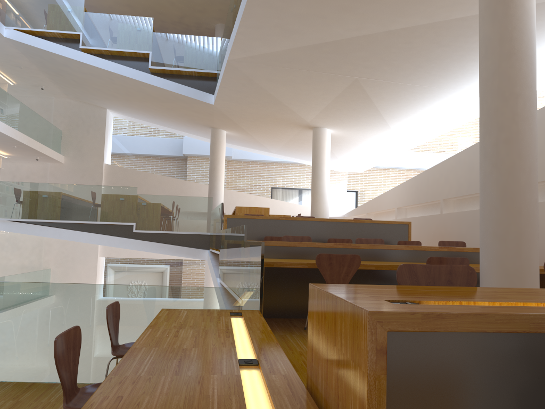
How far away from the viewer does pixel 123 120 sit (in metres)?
14.8

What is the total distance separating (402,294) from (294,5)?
14.5 ft

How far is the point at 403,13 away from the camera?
5.24m

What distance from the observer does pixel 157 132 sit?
1489 cm

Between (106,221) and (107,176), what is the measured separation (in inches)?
190

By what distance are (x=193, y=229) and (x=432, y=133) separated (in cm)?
530

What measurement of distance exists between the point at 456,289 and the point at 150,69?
385 inches

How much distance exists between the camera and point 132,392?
1.65 meters

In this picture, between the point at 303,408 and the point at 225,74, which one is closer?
the point at 303,408

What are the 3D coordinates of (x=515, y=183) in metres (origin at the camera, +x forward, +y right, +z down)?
(3.64, 1.88, -0.16)

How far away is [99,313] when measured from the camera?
372 centimetres

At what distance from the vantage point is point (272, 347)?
2.43m

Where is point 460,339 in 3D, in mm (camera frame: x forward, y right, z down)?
(1192, 475, 341)

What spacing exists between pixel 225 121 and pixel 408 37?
261 inches

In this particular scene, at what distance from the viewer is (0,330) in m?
3.68

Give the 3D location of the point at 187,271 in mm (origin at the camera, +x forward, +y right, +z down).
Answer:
(14663, -2654, 2092)

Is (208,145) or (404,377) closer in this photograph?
(404,377)

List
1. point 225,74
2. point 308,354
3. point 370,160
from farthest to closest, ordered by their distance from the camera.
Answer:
point 370,160
point 225,74
point 308,354

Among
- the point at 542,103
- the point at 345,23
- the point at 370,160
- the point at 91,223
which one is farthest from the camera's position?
the point at 370,160

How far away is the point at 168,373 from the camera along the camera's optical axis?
1909 millimetres

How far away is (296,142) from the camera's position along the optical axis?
1288 centimetres

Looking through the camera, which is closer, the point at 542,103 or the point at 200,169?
the point at 542,103

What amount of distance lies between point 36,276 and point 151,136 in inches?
207
